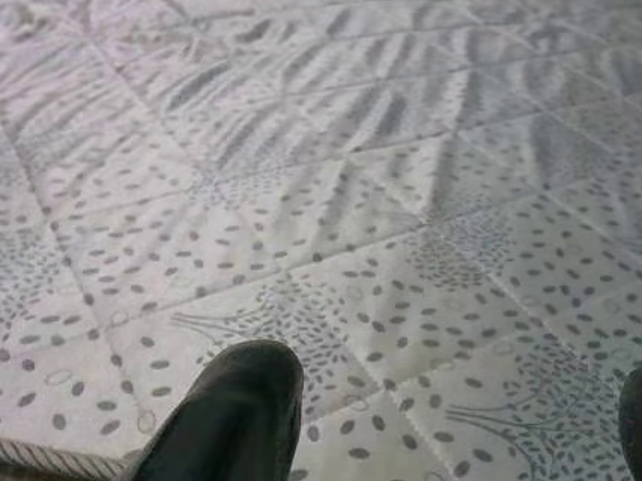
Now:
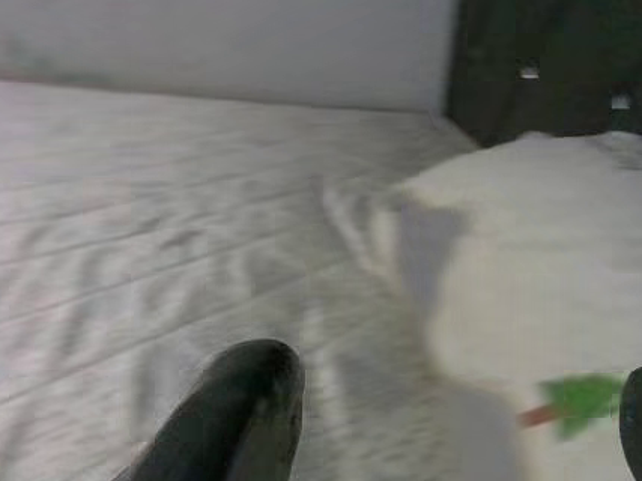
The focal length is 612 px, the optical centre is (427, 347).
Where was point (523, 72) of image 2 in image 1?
out of view
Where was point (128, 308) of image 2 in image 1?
[514, 84]
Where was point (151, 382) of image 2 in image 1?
[547, 146]
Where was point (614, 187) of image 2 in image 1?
out of view
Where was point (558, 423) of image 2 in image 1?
out of view
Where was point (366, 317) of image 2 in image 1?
out of view
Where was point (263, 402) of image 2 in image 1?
on the gripper
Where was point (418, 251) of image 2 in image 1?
out of view
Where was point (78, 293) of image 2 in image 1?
[469, 65]
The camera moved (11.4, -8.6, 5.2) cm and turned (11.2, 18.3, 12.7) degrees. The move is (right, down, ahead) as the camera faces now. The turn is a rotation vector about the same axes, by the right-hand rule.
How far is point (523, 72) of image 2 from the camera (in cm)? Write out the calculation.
In image 1: out of view, so can't triangulate
Depth: about 95.5 cm
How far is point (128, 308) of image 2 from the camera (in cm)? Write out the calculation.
In image 1: (514, 84)
Lens distortion: small
With the camera's turn undone = (514, 84) rotated by (-11.2, -18.3, -12.7) degrees = (273, 222)
Shift in x = 273 - 128 = 145 px
Pixels from centre = 273 - 427 = -154 px
Depth = (focal length * move right - pixels from centre * move ahead) / shift = (612 * 11.4 - (-154) * 5.2) / 145 = (6976.8 - (-800.8)) / 145 = 7777.6 / 145 = 53.6 cm
